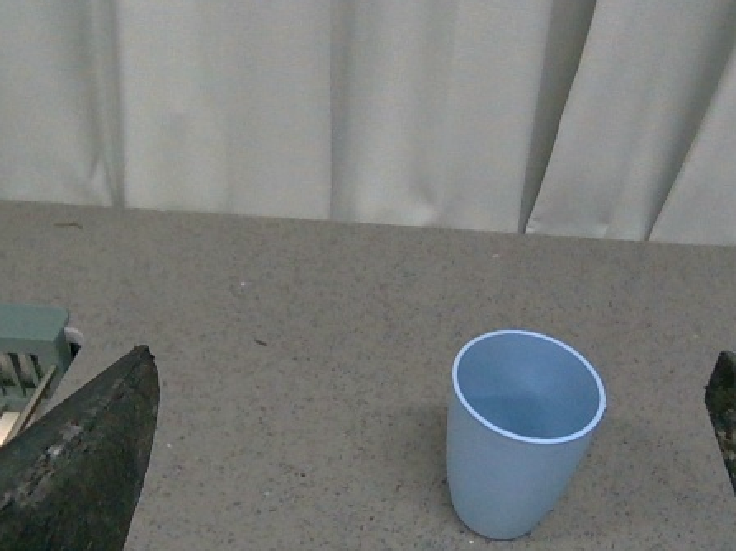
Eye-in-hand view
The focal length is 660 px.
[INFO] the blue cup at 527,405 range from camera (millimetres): 390
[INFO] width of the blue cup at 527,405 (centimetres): 7
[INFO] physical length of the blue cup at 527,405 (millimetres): 110
